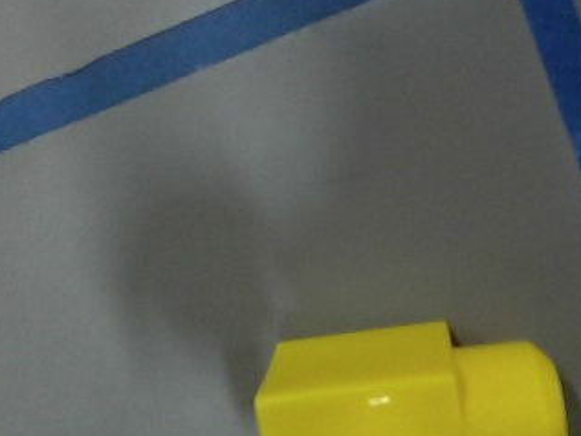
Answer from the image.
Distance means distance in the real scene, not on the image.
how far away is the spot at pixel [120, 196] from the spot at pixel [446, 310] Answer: approx. 7.3 centimeters
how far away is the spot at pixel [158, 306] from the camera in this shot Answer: approx. 18.7 centimeters
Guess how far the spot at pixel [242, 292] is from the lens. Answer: approx. 18.4 centimeters
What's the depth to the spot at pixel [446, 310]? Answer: approx. 17.9 centimeters
